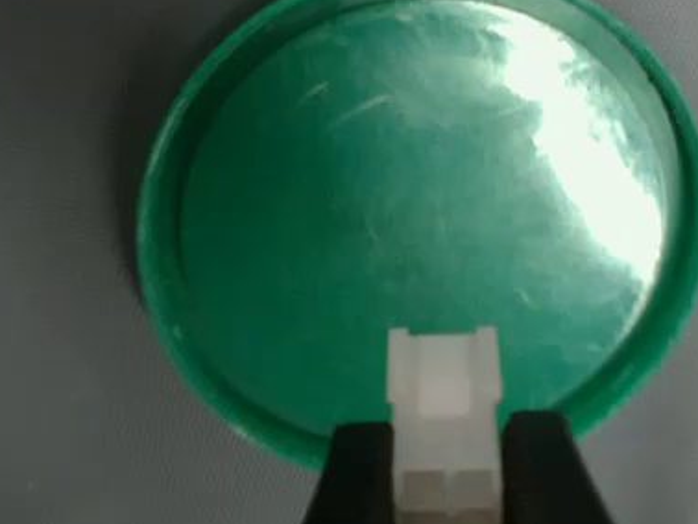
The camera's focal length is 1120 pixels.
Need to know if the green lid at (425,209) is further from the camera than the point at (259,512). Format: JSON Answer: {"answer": false}
